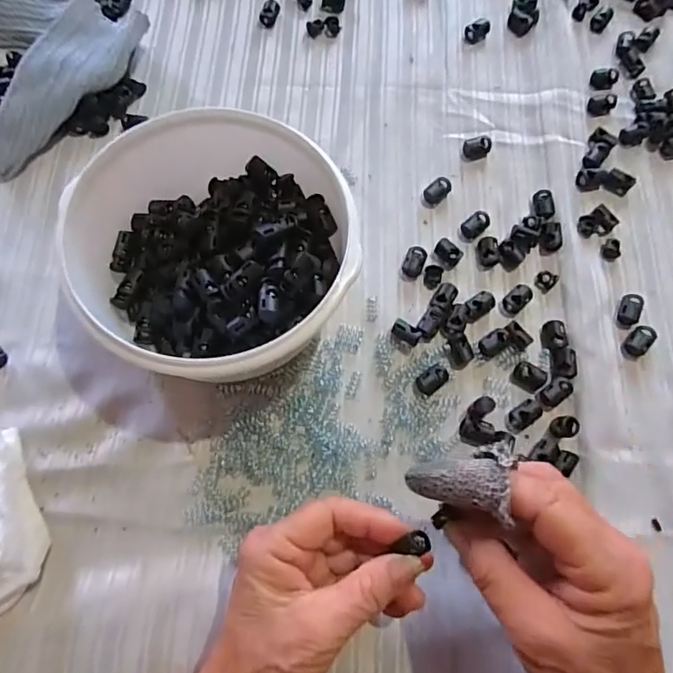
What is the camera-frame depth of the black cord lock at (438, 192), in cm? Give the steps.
Opposite edges: (424, 203), (449, 181)
Real size across the view ≈ 2.5 cm
Size in pixels = sqrt((449 - 424)^2 + (203 - 181)^2) = 33 px
Focal length ≈ 520 px
Distance from the camera = focal length * real size / size in pixels = 520 * 2.5 / 33 = 39.4 cm
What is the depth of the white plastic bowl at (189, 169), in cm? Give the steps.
Opposite edges: (55, 244), (362, 246)
Real size across the view ≈ 19.3 cm
Size in pixels = sqrt((362 - 55)^2 + (246 - 244)^2) = 307 px
Distance from the camera = focal length * real size / size in pixels = 520 * 19.3 / 307 = 32.7 cm
